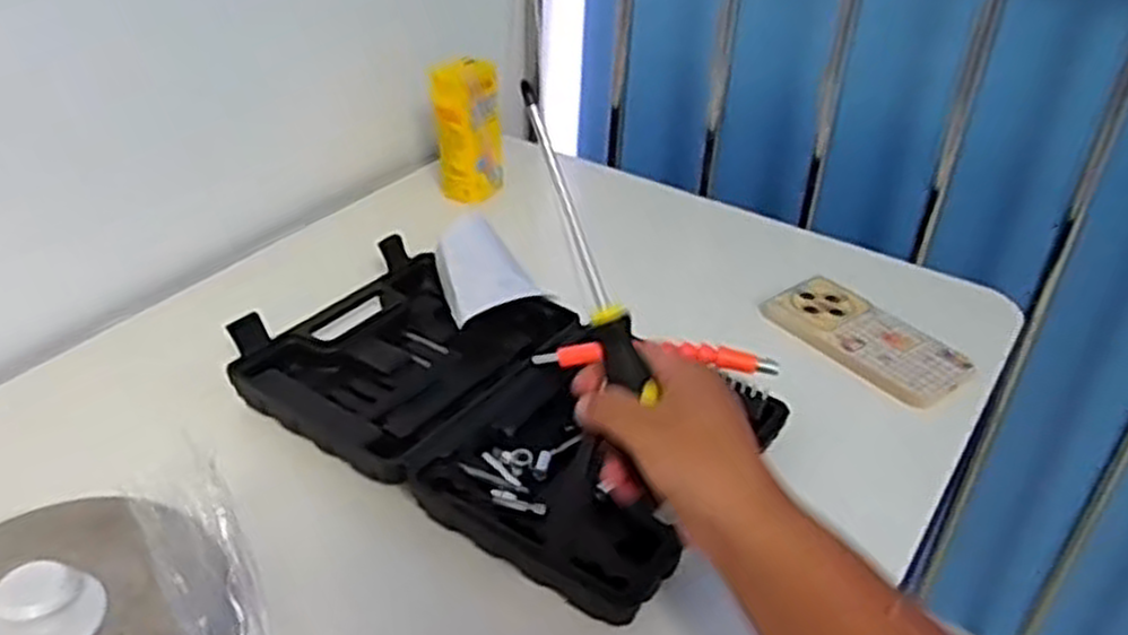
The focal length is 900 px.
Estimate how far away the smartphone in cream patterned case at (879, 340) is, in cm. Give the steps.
Edges: (781, 292), (955, 390)
Actual size ≈ 15.7 cm
Size in pixels = sqrt((955 - 781)^2 + (390 - 292)^2) = 200 px
Distance = focal length * actual size / size in pixels = 900 * 15.7 / 200 = 70.7 cm
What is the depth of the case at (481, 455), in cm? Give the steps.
Edges: (240, 317), (668, 579)
Actual size ≈ 34.9 cm
Size in pixels = sqrt((668 - 240)^2 + (579 - 317)^2) = 502 px
Distance = focal length * actual size / size in pixels = 900 * 34.9 / 502 = 62.6 cm
